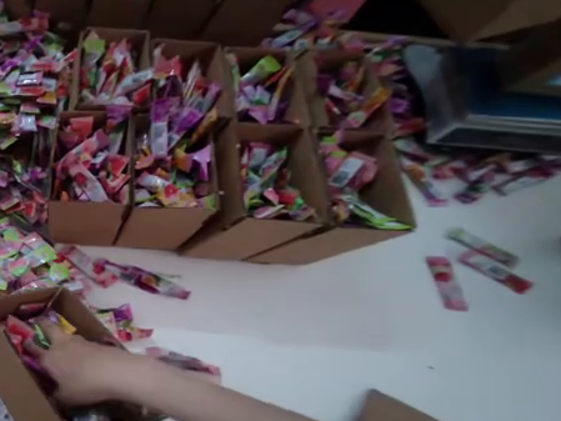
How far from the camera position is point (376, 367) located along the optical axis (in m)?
0.773

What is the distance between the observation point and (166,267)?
26.84 inches

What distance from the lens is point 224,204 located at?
1.911ft

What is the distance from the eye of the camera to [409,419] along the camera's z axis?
2.475ft

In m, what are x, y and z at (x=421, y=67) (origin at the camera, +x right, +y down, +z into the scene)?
(0.218, -0.353, 1.122)

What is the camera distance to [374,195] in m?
0.741

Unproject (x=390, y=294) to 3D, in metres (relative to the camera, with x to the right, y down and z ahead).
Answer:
(0.167, 0.189, 0.871)

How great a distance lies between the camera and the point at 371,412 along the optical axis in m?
0.725

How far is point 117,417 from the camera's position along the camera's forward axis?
285mm

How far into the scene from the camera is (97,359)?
27.2cm

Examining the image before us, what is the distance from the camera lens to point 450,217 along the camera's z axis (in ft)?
3.363

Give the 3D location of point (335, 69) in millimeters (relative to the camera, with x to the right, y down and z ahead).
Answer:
(63, -285, 828)
